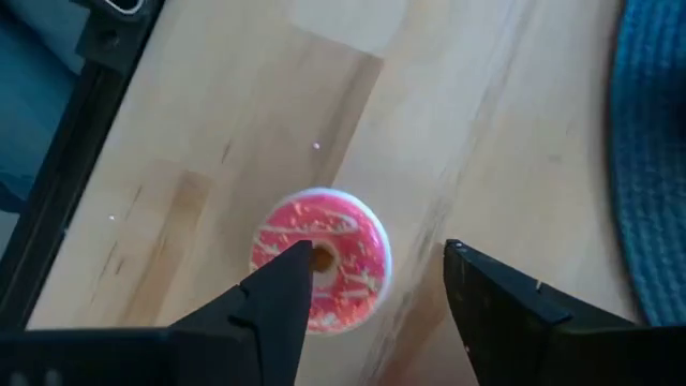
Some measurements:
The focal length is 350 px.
- Can you tell how far the spot at pixel (90,267) is from the camera? Use cm.
- ~13.5 centimetres
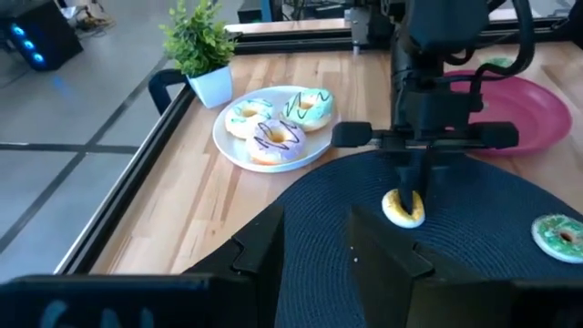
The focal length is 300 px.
- Can you tell how far the spot at pixel (498,287) is from the camera? Use cm.
- ~4.0 centimetres
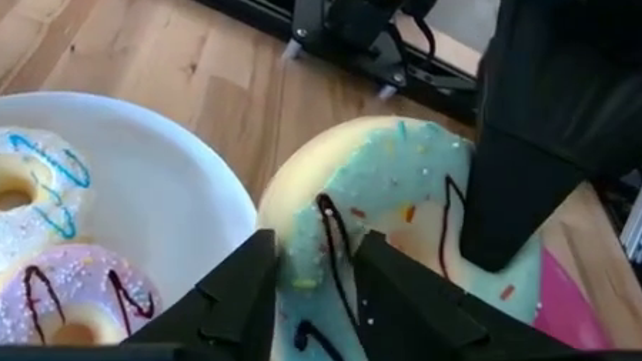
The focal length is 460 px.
- Can you tell how far the spot at pixel (445,181) is from the camera? Use cm.
- ~13.3 centimetres
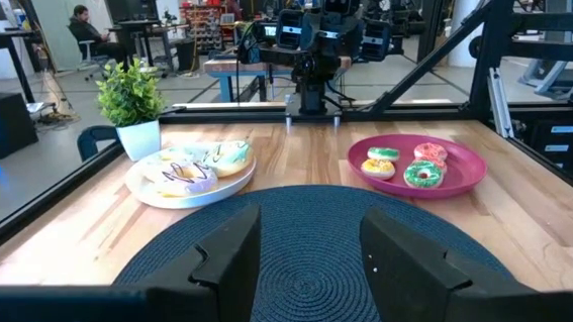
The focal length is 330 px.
- Can you tell how far the spot at pixel (411,257) is from the camera? Use cm.
- ~7.2 centimetres
